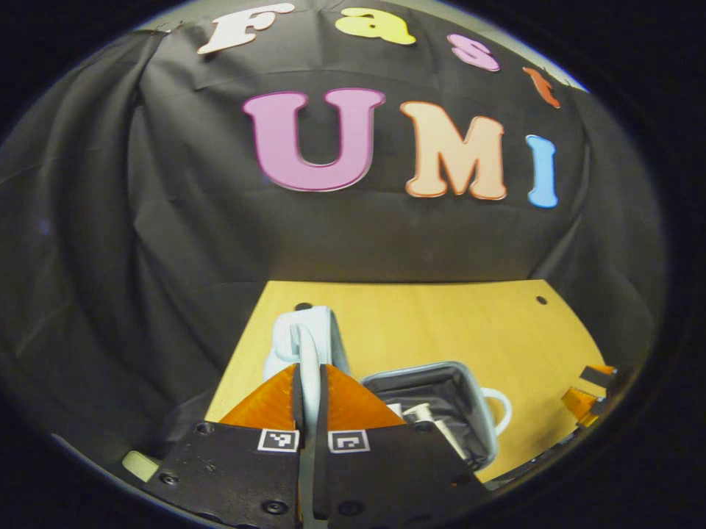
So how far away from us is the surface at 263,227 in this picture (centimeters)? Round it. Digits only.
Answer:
59
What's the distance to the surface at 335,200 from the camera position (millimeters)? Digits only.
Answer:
559
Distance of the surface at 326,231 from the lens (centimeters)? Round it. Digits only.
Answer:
61
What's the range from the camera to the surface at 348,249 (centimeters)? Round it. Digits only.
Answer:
66
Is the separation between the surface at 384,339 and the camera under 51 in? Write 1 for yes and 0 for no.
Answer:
1
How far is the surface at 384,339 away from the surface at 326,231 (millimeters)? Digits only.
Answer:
343
